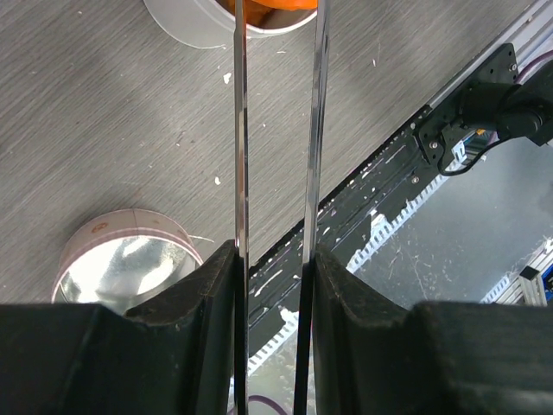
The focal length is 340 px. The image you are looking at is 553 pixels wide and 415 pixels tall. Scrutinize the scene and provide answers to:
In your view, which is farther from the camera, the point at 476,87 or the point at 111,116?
the point at 476,87

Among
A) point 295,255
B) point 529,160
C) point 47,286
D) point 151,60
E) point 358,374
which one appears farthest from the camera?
point 529,160

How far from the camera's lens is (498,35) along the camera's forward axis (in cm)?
47.8

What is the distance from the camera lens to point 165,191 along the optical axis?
0.350 m

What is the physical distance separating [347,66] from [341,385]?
38.6cm

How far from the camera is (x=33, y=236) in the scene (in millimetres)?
310

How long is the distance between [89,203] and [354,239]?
0.336 m

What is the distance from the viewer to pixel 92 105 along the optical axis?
29.6 centimetres

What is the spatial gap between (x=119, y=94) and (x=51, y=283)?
196mm

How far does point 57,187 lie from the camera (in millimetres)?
305

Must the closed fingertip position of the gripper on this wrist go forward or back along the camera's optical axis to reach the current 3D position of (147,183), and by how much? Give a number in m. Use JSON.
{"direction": "forward", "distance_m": 0.190}

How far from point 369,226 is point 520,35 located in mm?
361

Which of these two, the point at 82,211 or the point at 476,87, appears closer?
the point at 82,211

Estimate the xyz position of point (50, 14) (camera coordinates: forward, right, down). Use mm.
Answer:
(264, -178, -153)

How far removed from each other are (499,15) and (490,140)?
0.173 meters

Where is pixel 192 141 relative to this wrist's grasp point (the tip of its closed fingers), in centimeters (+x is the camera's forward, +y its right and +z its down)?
(19.5, -8.4, -8.6)

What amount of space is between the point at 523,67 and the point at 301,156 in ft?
1.322

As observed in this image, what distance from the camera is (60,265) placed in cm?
30.1

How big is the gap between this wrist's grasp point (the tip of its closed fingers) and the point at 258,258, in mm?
283

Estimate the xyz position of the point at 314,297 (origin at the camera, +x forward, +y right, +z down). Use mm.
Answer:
(116, 13, 30)

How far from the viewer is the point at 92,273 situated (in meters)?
0.340

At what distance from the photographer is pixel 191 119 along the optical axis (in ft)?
1.105

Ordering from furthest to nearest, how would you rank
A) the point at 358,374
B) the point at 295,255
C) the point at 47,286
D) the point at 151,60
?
the point at 295,255 → the point at 47,286 → the point at 151,60 → the point at 358,374

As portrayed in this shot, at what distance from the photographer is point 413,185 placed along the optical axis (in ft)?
1.639

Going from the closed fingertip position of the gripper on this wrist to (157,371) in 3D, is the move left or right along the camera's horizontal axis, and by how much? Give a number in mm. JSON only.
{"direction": "left", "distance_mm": 17}

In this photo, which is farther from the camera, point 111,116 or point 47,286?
point 47,286

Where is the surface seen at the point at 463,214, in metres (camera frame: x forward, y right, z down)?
(0.577, 0.320, 0.010)
